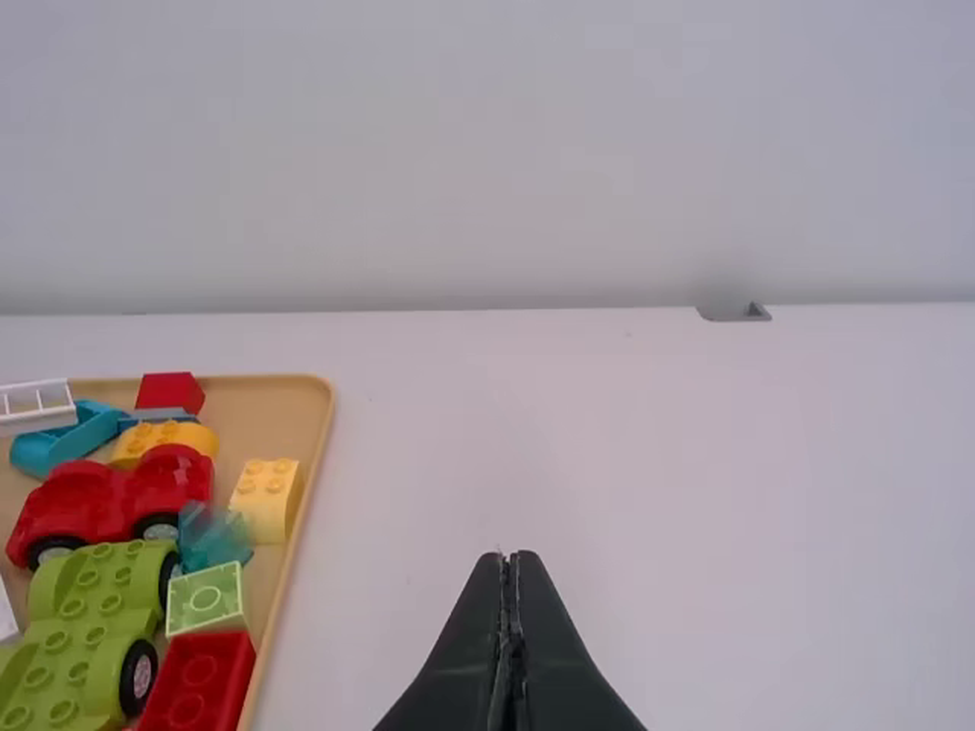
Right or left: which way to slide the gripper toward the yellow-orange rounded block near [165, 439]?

Left for the yellow-orange rounded block near [165, 439].

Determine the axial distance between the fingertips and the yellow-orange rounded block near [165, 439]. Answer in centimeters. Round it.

Estimated 24cm.

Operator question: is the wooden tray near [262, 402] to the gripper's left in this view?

yes

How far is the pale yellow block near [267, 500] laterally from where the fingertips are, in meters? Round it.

Approximately 0.13m left.

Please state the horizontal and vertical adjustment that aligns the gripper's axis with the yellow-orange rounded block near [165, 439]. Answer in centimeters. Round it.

You'd move 21cm left and 13cm down.

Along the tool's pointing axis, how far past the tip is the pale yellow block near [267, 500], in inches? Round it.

8in from the fingertips.

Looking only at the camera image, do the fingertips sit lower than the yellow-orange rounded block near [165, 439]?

Yes.

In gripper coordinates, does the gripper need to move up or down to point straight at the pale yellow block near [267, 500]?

You'd move down.

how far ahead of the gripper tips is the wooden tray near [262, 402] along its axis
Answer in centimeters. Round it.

Looks like 31cm.

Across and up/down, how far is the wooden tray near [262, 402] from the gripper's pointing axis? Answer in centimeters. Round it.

It's 18cm left and 14cm down in the gripper's frame.

